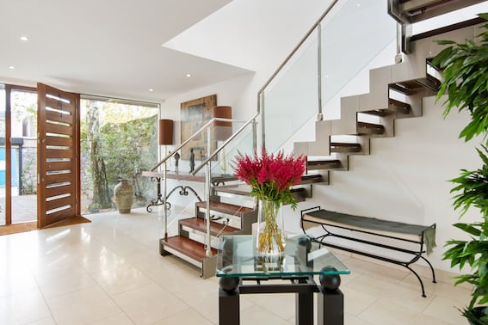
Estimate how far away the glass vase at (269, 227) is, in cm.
183.5
